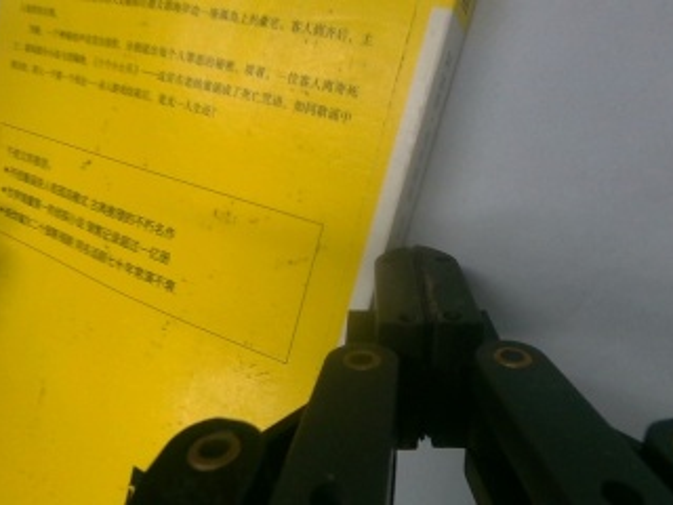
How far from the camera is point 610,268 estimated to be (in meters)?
0.093

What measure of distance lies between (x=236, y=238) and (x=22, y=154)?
0.281ft

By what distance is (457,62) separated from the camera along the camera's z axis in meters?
0.104

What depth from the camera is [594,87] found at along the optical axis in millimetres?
94

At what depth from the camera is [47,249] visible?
0.142 meters

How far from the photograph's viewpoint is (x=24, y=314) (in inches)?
5.67

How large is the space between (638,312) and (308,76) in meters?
0.083

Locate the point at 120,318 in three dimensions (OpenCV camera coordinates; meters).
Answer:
(-0.053, 0.017, 0.118)

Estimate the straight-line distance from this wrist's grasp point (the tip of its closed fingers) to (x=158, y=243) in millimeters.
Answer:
61

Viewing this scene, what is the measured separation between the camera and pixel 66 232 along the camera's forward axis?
0.138 metres

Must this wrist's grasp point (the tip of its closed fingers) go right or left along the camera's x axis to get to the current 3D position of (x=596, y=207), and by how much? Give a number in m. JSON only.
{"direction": "right", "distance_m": 0.038}

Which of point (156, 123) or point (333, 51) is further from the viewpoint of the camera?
point (156, 123)

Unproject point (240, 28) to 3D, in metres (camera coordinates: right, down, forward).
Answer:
(-0.019, -0.046, 0.094)

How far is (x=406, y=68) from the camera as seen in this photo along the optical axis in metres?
0.081

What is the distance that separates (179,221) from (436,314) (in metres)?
0.063

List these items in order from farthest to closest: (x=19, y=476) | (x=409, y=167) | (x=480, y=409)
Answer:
(x=19, y=476) > (x=409, y=167) > (x=480, y=409)

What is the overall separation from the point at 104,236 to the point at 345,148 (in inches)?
3.16

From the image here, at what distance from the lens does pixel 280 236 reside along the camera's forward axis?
94mm

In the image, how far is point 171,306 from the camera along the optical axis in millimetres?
106

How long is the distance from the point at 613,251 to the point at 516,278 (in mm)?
21

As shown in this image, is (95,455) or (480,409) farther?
(95,455)

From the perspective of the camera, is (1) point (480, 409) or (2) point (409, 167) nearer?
(1) point (480, 409)

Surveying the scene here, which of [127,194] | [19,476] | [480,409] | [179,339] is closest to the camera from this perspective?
[480,409]

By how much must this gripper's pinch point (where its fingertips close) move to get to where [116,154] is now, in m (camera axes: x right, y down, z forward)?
(-0.070, -0.031, 0.004)

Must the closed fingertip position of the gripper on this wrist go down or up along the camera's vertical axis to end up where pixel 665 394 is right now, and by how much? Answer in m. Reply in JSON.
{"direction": "down", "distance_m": 0.023}

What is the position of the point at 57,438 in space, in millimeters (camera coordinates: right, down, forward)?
(-77, 52, 132)

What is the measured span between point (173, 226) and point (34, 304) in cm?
6.7
